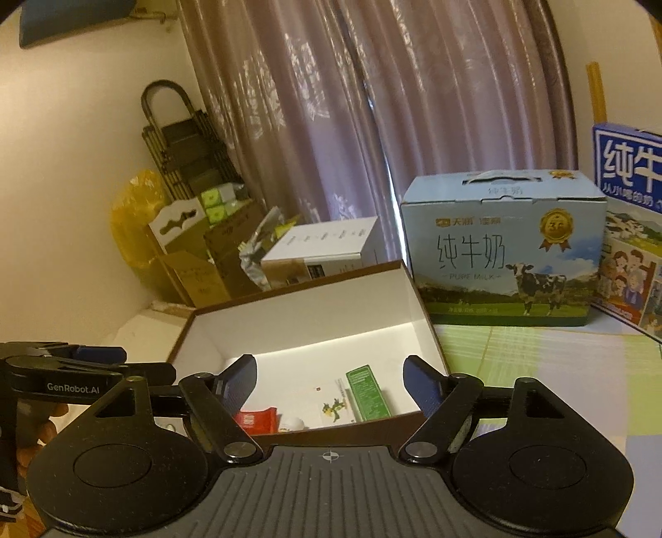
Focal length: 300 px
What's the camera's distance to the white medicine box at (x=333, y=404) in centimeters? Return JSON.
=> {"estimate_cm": 36.2}
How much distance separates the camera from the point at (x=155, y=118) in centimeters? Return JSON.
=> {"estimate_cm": 141.6}
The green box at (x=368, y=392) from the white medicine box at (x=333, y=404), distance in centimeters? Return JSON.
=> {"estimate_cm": 5.9}
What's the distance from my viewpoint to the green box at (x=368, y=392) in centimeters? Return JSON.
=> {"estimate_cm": 32.6}
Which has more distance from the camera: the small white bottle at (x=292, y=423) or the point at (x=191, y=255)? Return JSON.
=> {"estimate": "point at (x=191, y=255)"}
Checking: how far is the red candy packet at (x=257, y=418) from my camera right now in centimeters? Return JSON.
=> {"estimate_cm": 37.2}
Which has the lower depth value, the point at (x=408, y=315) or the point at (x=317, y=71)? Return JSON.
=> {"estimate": "point at (x=408, y=315)"}
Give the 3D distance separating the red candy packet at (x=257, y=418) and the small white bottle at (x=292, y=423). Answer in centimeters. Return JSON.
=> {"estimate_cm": 5.0}
